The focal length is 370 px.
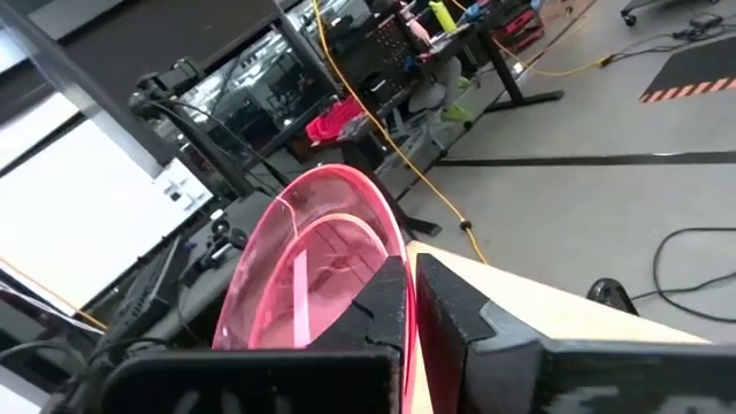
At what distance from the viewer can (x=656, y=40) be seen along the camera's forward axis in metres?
2.321

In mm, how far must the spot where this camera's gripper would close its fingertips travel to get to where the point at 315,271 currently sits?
59

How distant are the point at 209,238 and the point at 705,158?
1765mm

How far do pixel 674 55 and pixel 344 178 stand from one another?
8.859ft

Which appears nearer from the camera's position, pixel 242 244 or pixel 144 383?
pixel 144 383

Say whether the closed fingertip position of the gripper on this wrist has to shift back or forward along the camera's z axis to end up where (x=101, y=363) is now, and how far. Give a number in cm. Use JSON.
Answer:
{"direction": "forward", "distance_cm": 30.5}

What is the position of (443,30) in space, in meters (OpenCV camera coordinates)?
(0.460, -1.179, 2.468)

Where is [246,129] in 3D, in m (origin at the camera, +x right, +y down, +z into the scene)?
(-0.992, -0.614, 2.906)

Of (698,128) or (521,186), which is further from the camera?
(521,186)

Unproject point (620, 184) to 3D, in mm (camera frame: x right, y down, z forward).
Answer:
(1048, -100, 1576)

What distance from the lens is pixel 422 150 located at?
2867 mm

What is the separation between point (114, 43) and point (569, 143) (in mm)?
2814

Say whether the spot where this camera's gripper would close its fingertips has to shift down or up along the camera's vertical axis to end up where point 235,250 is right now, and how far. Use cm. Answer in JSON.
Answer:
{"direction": "down", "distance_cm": 5.2}

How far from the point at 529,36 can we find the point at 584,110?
6.194 feet

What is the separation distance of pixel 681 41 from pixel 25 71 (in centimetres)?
383.1

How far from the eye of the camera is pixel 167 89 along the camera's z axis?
764 millimetres

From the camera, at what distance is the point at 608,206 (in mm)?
1521

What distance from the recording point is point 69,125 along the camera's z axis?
7.175 ft

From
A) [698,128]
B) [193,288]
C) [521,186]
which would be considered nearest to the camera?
[193,288]

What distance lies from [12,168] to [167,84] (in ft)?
6.581

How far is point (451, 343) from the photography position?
0.067 meters

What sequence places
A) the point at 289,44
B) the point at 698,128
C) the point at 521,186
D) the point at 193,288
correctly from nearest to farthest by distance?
the point at 193,288
the point at 698,128
the point at 521,186
the point at 289,44

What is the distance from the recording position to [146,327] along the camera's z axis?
584mm

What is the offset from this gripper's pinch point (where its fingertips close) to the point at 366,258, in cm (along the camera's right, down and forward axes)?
(-1.3, 0.1, 3.5)

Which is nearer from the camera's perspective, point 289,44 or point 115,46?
point 115,46

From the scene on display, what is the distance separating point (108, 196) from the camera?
220.5cm

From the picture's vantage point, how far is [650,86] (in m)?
1.986
